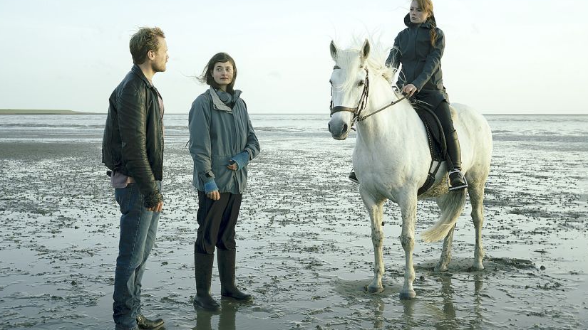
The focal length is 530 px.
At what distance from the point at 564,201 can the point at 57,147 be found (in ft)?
76.5

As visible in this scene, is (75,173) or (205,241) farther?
(75,173)

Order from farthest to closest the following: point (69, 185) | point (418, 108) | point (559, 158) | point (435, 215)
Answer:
1. point (559, 158)
2. point (69, 185)
3. point (435, 215)
4. point (418, 108)

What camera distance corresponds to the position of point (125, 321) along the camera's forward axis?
163 inches

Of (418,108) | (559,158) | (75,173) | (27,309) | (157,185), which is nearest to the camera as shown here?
(157,185)

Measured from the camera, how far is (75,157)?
21.1 m

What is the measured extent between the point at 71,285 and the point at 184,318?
1.58m

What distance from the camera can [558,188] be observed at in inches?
499

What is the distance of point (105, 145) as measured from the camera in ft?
13.0

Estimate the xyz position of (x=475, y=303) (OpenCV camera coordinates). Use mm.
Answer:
(1785, 1367, 5249)

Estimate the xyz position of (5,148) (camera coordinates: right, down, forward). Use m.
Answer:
(-13.65, -0.76, 24.78)

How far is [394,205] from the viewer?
10.7 metres

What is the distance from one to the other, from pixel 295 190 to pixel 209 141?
25.1 feet

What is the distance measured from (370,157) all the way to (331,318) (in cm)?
171

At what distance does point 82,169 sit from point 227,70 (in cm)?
1315

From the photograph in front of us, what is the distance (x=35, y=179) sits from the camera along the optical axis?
46.9 ft

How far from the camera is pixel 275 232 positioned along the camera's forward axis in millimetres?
8148

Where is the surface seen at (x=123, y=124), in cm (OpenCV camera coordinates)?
(-124, -29, 384)

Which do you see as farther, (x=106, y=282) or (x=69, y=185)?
(x=69, y=185)

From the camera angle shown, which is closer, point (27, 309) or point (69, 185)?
point (27, 309)

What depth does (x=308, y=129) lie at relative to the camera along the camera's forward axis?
173ft

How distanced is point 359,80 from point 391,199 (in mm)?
1442

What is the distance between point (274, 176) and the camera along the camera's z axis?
15174 mm
